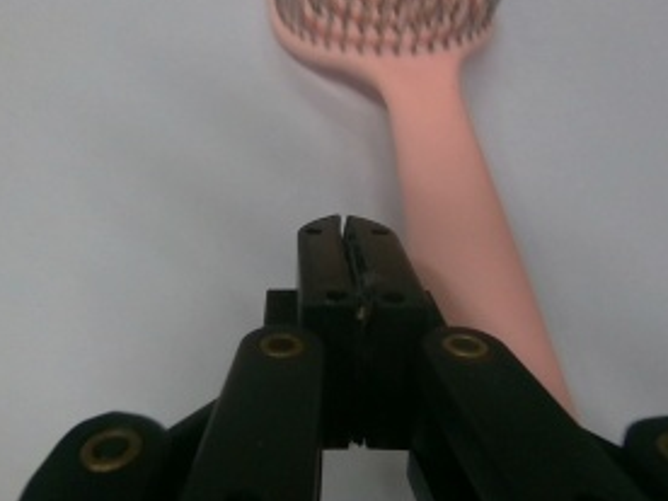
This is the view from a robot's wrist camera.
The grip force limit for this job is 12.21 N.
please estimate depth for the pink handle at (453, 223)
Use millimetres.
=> The estimated depth of the pink handle at (453, 223) from the camera is 111mm.
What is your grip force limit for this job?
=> 12.21 N
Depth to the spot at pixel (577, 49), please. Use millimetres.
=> The estimated depth of the spot at pixel (577, 49) from the camera is 177mm.
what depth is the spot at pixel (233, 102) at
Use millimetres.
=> The camera is separated from the spot at pixel (233, 102) by 159mm.
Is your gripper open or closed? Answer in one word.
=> Closed
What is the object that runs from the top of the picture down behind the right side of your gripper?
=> A pink hairbrush
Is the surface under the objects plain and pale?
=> Yes, it is.
